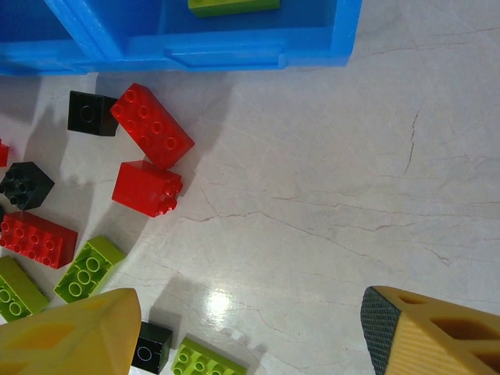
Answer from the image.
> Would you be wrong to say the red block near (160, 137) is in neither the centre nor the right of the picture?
no
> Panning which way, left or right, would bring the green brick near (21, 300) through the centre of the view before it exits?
left
